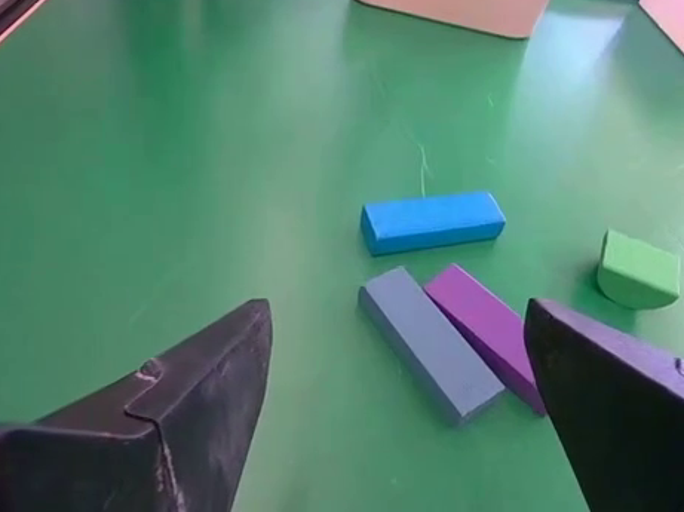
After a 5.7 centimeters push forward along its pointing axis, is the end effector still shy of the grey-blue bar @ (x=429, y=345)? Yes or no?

Yes

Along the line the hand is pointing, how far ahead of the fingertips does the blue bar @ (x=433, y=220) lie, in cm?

14.9 centimeters

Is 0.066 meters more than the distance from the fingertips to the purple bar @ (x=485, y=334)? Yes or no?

No

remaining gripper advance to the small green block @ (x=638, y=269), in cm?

12.6 centimeters

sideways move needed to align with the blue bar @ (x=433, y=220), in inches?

1.0 inches to the right

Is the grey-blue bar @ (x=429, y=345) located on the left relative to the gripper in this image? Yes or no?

No

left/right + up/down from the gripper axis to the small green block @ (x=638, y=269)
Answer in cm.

12.6 centimeters to the right, 4.1 centimeters down

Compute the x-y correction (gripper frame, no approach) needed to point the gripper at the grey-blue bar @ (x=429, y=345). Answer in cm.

1.6 centimeters to the right, 5.7 centimeters down

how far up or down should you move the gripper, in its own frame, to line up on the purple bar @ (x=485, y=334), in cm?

5.6 centimeters down

